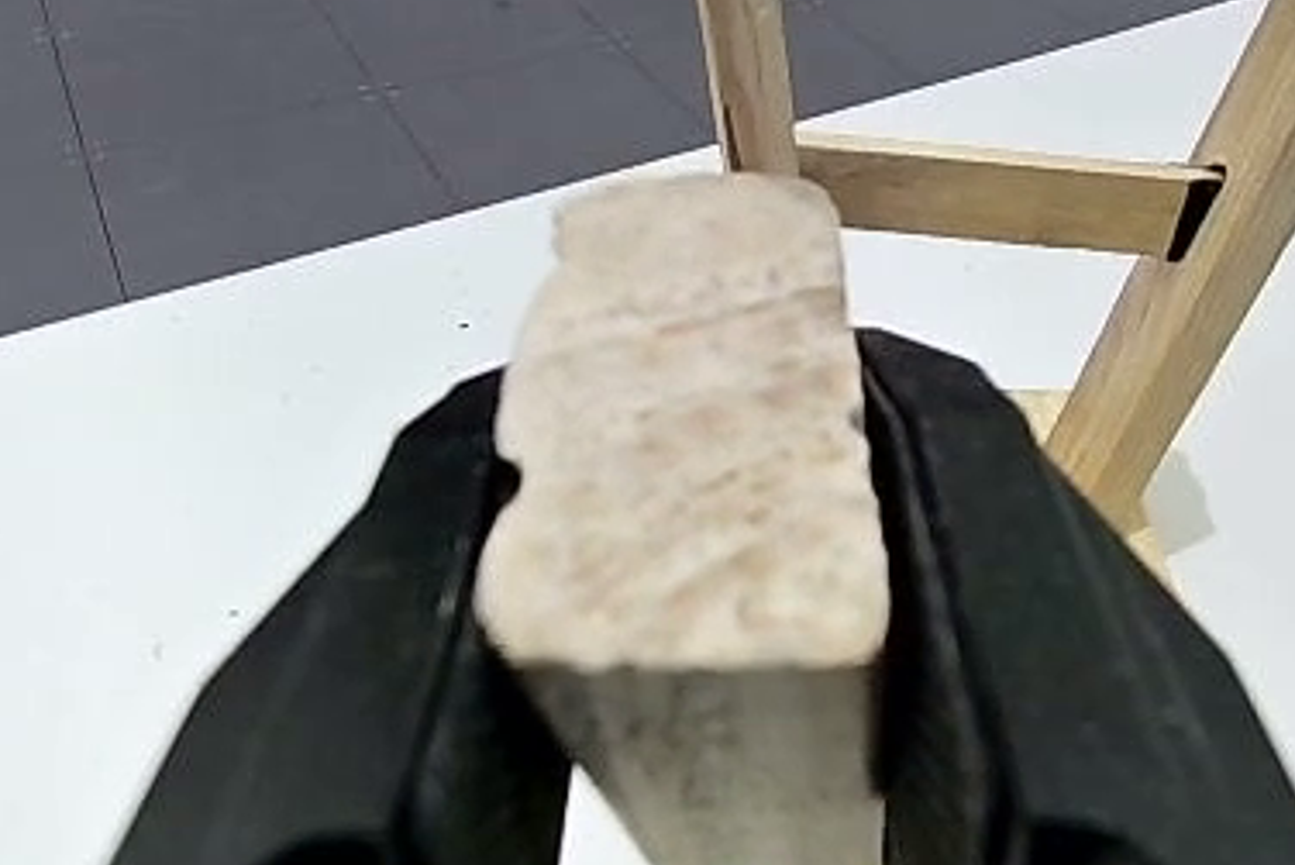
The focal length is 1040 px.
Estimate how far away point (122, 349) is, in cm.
38.7
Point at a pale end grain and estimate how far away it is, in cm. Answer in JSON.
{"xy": [676, 480], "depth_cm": 6.5}
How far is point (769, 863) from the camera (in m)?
0.085
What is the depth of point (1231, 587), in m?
0.339
